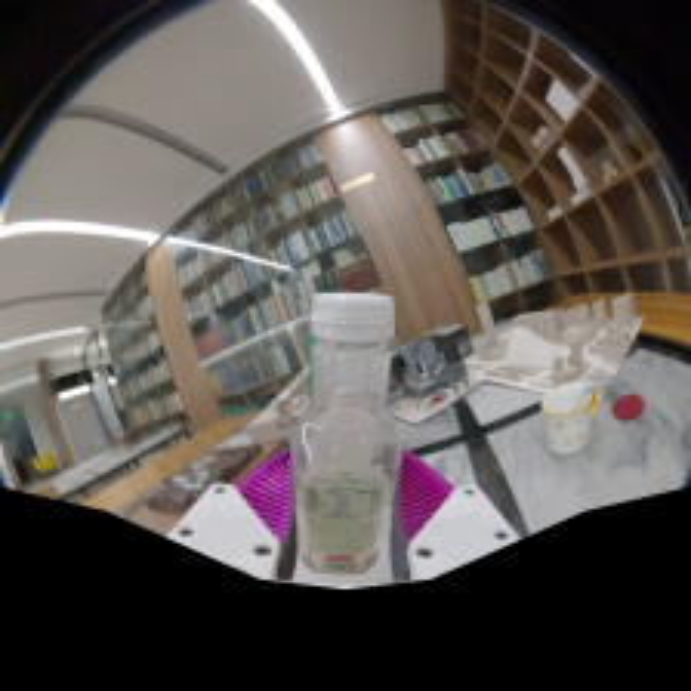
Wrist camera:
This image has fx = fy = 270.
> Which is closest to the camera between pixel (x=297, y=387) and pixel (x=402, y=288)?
pixel (x=297, y=387)
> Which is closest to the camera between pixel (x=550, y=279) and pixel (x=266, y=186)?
pixel (x=550, y=279)
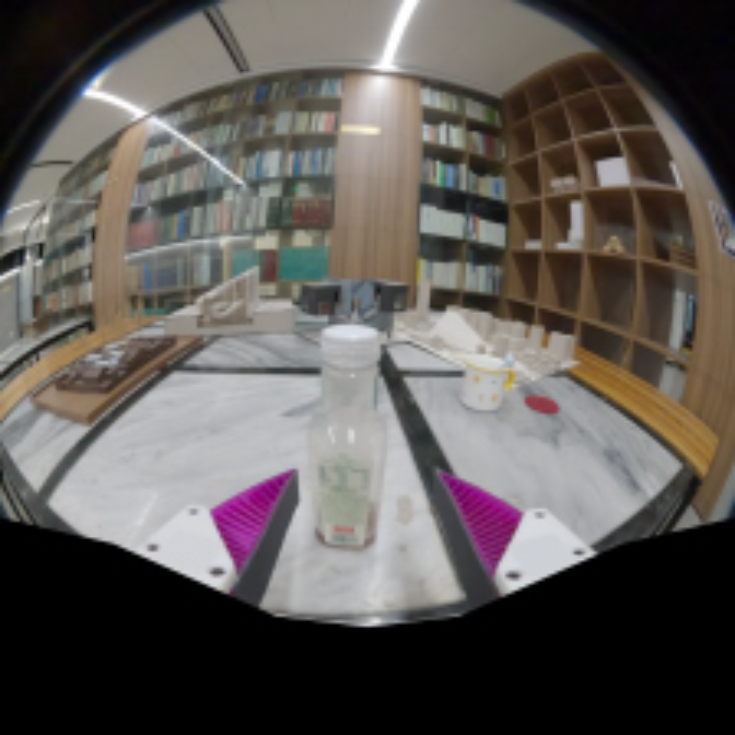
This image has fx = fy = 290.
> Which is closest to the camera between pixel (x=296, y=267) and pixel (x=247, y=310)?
pixel (x=247, y=310)
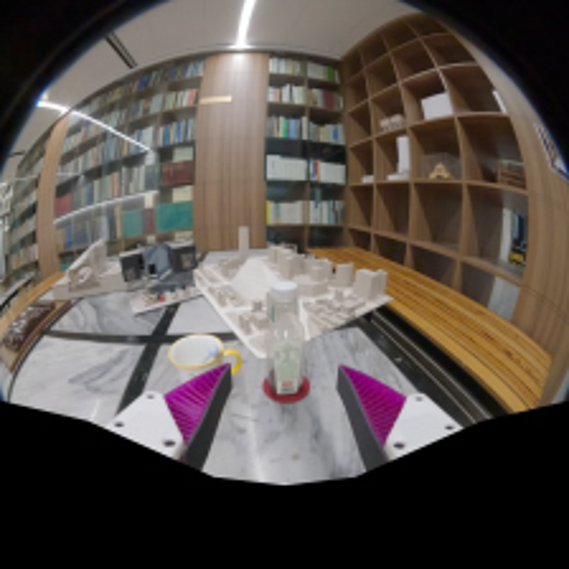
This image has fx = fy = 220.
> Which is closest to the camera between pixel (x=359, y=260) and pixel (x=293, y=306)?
pixel (x=293, y=306)
